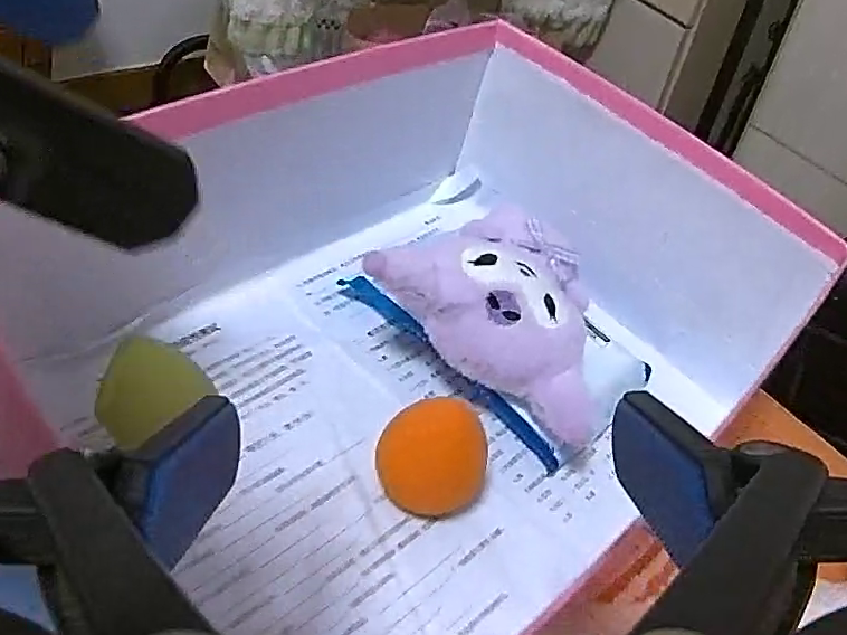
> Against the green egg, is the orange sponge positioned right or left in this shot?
right
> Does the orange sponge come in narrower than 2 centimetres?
Nope
